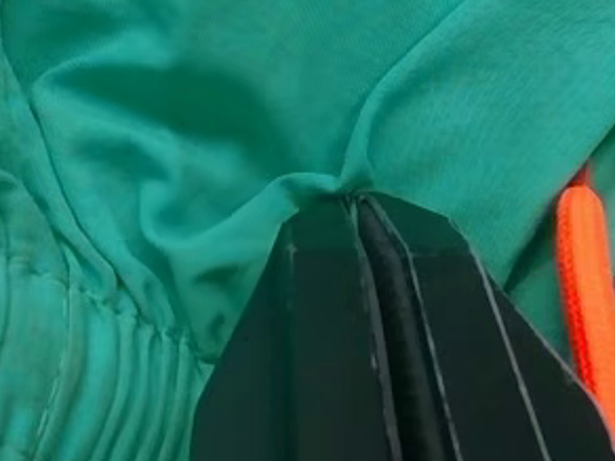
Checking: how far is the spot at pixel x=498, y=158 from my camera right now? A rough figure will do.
92 mm.
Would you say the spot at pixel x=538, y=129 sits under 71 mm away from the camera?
No.
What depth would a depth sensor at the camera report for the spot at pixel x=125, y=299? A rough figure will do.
91 mm.
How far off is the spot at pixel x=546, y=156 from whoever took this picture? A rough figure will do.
91 mm.
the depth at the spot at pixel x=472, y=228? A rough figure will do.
93 mm.
